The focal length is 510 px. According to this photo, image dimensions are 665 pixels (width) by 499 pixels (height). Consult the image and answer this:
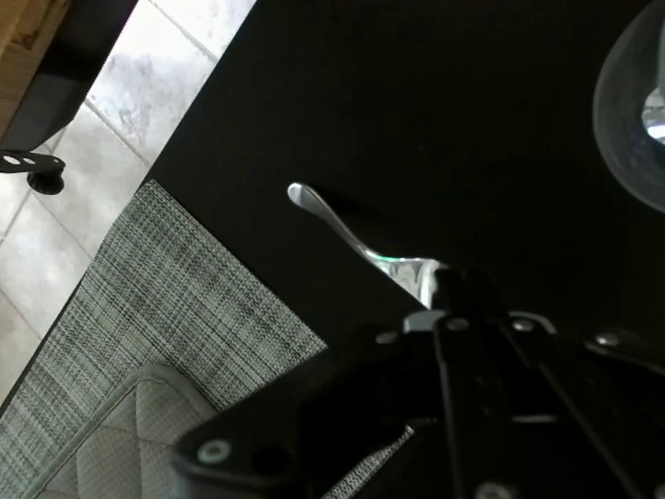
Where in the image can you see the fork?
(404, 272)

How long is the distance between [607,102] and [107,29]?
0.409m

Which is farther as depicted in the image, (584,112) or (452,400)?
(584,112)

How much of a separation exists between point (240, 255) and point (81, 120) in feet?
4.104

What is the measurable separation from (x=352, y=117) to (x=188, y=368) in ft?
0.618

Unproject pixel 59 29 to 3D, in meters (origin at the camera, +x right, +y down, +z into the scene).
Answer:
(-0.213, -0.172, 0.414)

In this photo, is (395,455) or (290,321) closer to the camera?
(395,455)

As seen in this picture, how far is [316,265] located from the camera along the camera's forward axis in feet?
0.958

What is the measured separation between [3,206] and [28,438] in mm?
1322

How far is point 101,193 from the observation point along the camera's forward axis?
1357 millimetres

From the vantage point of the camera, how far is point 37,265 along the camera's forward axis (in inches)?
57.60

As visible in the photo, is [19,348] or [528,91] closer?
[528,91]

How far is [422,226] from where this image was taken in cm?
26.6

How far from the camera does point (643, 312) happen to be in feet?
0.744

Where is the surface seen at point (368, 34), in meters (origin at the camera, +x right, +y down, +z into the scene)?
(0.020, -0.114, 0.270)

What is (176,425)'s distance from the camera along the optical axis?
1.067ft

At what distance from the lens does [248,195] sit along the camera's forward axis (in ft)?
1.007

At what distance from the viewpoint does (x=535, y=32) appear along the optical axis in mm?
236
